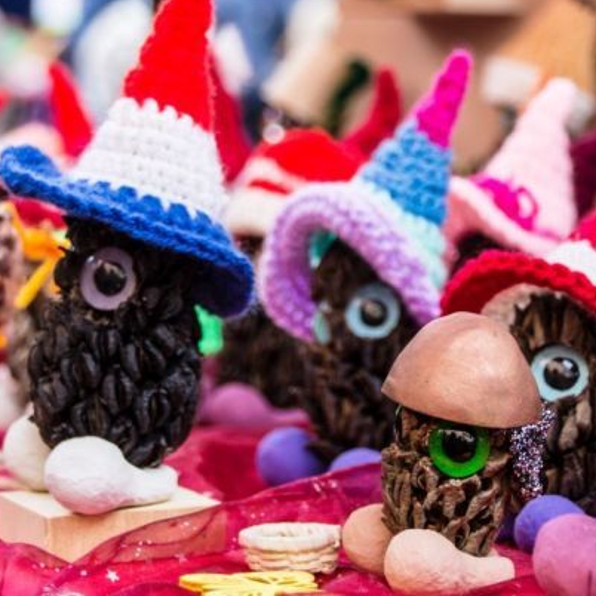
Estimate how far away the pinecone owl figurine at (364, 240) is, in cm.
59.6
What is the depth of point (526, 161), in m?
0.637
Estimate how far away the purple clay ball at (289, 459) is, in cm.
61.0
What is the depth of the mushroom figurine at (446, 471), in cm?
48.3
